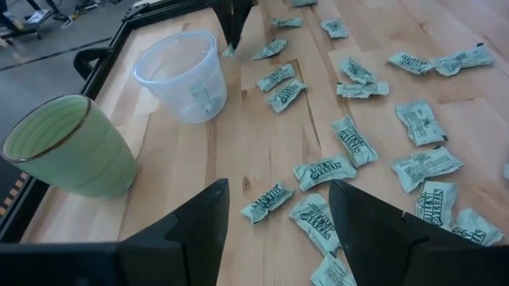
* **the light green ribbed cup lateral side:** left
